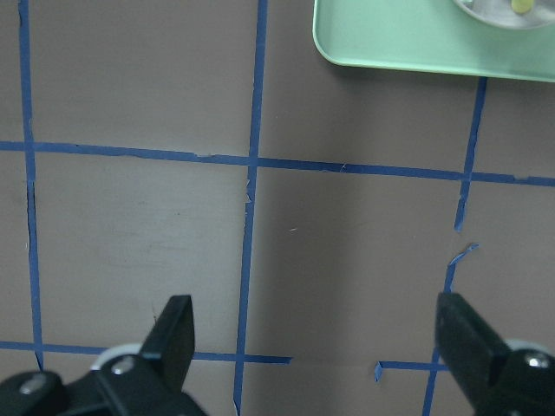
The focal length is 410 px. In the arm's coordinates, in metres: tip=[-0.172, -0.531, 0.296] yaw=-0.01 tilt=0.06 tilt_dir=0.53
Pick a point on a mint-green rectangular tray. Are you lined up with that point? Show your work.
Mint-green rectangular tray: pixel (411, 35)
Where the gripper would land: (287, 195)
Error right in the image ≈ 0.131 m
Error up in the image ≈ 0.166 m
Image right, in the arm's axes = (cos(yaw), sin(yaw)) = (cos(-0.01), sin(-0.01)) = (1.000, -0.010)
Image up, in the arm's axes = (-sin(yaw), cos(yaw)) = (0.010, 1.000)
Move = error right × image right + error up × image up = 0.131 × (1.000, -0.010) + 0.166 × (0.010, 1.000) = (0.133, 0.165) m
New position = tip + move = (-0.172, -0.531) + (0.133, 0.165) = (-0.039, -0.366) m
Distance to move = √(0.133² + 0.165²) = 0.212 m
Lined up (within 0.02 m)? 0.212 ≥ 0.02, so no
